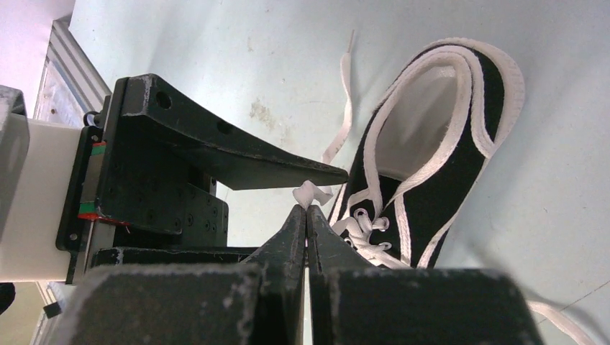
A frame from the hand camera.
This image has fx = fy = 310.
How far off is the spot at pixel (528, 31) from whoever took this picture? 19.1 centimeters.
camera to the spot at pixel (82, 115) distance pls 50.3 centimeters.
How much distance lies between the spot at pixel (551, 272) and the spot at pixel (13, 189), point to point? 28.6 centimeters.
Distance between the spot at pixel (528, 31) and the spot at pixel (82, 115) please 59.6 centimeters.
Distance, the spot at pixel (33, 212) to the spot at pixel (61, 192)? 1.1 centimeters.
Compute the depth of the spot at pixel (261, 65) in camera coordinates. 30.4 centimeters.
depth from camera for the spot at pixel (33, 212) 11.1 centimeters.
